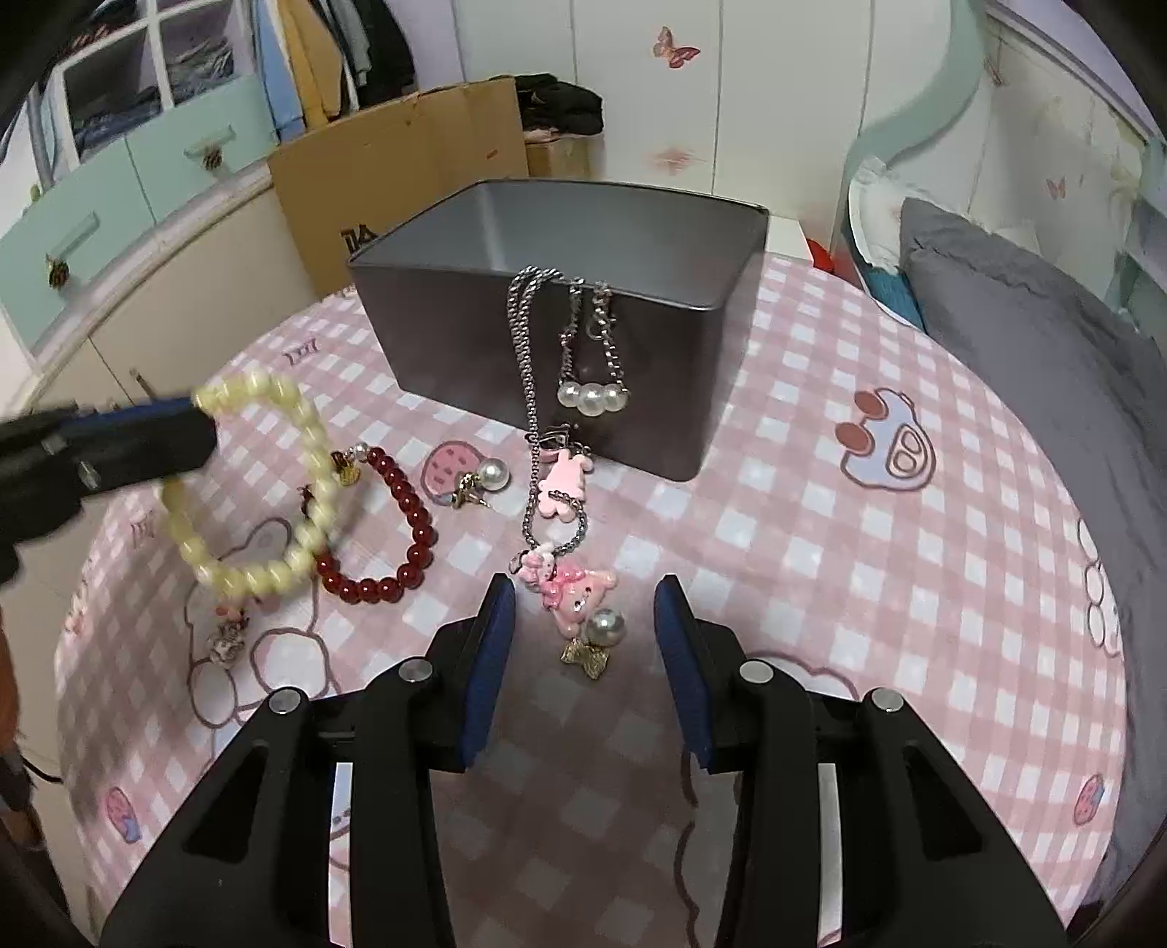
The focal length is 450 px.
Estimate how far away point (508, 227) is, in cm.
20.7
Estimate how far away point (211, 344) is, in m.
0.649
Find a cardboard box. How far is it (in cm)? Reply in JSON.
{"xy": [354, 179], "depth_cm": 60.1}
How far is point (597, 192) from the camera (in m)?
0.172
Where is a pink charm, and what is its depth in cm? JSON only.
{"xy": [577, 591], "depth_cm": 12.8}
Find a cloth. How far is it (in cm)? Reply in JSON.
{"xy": [581, 830], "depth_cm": 8.8}
